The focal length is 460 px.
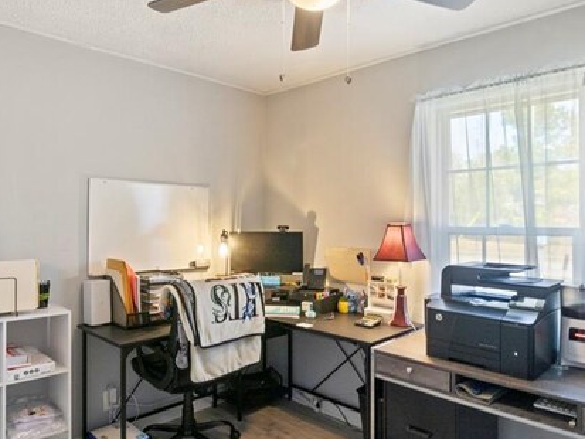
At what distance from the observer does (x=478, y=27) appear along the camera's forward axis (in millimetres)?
2652

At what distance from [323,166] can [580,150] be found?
164cm

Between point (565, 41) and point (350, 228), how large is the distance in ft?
5.45

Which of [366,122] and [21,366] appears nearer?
[21,366]

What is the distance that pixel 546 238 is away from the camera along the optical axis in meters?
2.48

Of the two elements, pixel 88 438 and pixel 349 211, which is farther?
pixel 349 211

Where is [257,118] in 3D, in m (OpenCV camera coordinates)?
(-0.31, -0.86, 3.88)

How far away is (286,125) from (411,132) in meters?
1.14

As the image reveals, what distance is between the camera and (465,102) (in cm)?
276

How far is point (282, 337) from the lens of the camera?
12.3 feet

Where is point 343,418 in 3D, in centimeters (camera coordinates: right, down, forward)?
(34, 137, 331)

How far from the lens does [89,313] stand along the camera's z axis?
2697mm

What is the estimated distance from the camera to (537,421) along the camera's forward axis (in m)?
1.94

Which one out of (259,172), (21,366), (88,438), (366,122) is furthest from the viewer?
(259,172)

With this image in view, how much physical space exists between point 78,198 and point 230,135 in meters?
1.34

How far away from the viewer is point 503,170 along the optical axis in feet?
8.60

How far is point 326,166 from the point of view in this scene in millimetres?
3490

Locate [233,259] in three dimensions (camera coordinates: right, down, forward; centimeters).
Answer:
(-45, 30, 344)

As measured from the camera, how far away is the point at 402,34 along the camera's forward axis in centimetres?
273

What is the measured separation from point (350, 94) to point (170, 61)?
1.29 meters

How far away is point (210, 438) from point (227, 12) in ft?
8.32

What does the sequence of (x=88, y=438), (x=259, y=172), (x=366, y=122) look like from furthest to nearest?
(x=259, y=172) → (x=366, y=122) → (x=88, y=438)

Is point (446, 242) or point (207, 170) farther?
point (207, 170)
